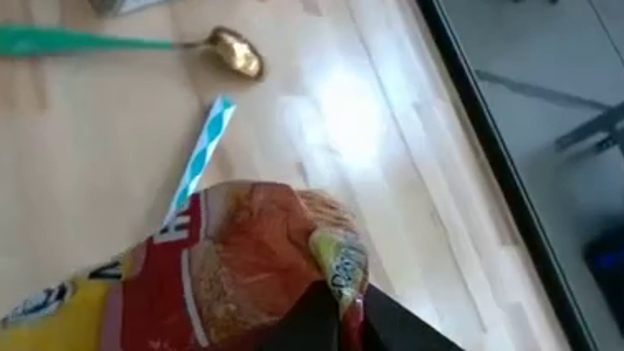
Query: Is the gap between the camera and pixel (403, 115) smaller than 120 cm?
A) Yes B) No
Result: A
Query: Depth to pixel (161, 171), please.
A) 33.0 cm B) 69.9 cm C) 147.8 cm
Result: A
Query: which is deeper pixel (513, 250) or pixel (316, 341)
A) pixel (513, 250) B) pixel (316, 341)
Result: A
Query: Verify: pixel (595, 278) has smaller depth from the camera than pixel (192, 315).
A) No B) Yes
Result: A
